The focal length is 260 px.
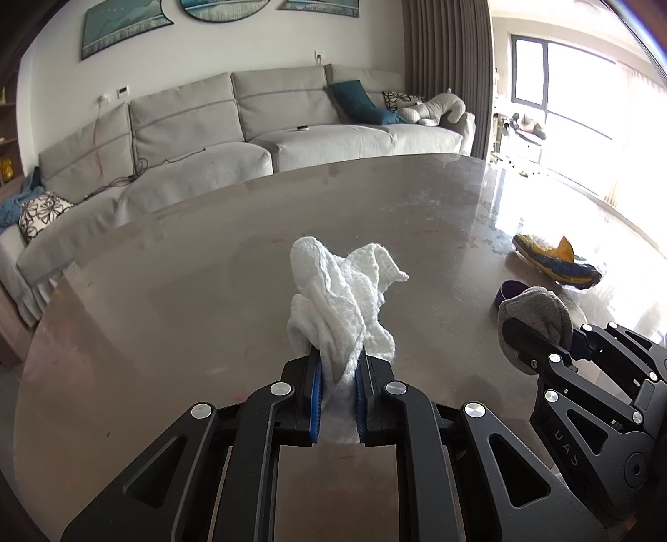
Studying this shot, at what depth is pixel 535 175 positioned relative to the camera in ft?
7.612

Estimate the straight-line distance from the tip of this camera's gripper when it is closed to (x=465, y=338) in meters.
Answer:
0.130

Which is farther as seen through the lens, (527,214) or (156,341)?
(527,214)

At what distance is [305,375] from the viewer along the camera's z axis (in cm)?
8.7

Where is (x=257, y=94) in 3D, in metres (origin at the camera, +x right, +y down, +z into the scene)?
(-0.528, -1.268, 1.362)

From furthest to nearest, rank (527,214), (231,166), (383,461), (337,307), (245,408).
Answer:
(231,166) → (527,214) → (383,461) → (337,307) → (245,408)

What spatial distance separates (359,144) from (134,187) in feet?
3.797

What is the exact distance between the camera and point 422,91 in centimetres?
196.1

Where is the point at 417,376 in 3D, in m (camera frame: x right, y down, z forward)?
(0.061, 0.071, 0.172)

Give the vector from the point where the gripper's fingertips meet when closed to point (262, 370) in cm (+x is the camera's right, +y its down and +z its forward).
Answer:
(-5.4, 3.5, 5.1)

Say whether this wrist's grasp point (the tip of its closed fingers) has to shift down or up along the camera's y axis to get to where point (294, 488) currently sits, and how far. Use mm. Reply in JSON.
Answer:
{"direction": "down", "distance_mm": 89}

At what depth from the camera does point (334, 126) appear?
4.420 ft

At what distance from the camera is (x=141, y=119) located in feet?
3.410

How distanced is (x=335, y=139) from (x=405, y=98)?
1127mm

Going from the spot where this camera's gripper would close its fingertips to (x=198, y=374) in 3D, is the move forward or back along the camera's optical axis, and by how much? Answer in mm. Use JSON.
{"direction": "forward", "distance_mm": 46}

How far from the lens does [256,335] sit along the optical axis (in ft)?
0.684

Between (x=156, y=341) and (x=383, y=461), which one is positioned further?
(x=156, y=341)

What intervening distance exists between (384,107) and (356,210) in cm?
196.1

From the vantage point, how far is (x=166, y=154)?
117.4cm

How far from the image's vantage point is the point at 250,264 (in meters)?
0.287

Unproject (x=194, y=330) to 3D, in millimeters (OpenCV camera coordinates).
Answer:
(-131, 48, 211)

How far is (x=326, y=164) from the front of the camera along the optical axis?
0.615 metres

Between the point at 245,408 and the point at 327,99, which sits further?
the point at 327,99

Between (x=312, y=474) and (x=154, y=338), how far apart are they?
19.1 centimetres

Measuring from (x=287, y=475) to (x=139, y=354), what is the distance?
0.177 meters

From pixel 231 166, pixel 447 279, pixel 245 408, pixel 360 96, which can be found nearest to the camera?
pixel 245 408

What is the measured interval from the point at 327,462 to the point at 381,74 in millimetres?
2594
